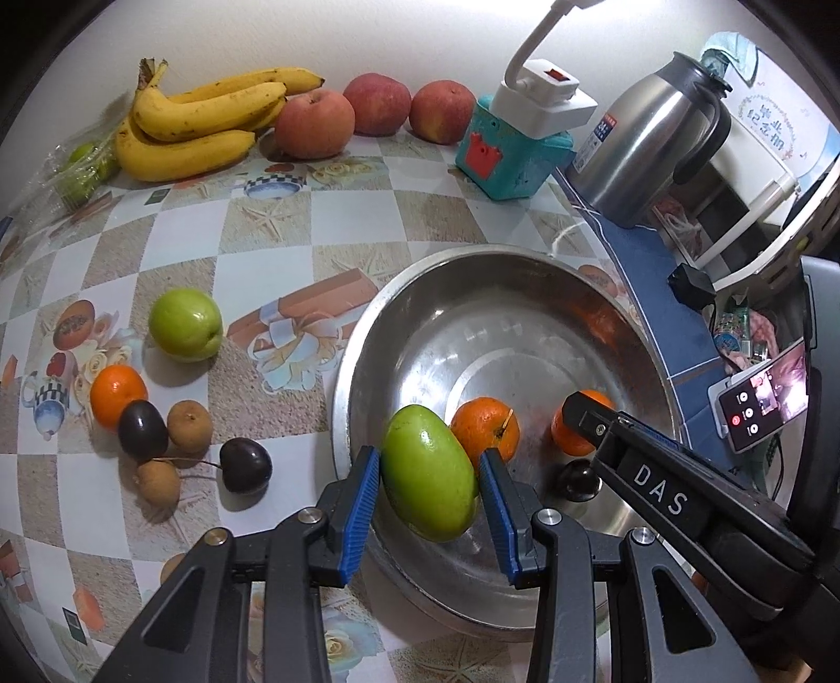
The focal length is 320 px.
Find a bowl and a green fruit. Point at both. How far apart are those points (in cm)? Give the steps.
Bowl: at (505, 323), depth ≈ 21.6 cm
Green fruit: at (427, 471), depth ≈ 11.2 cm
Gap in the image plane ≈ 8.7 cm
Depth gap = 21.6 - 11.2 = 10.4 cm
Straight-line distance = sqrt(gap in the image plane^2 + depth gap^2) = sqrt(8.7^2 + 10.4^2) = 13.6 cm
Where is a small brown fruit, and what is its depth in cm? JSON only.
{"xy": [188, 421], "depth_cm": 12.2}
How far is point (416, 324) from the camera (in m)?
0.18
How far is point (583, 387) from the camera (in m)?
0.22
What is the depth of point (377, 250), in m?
0.21
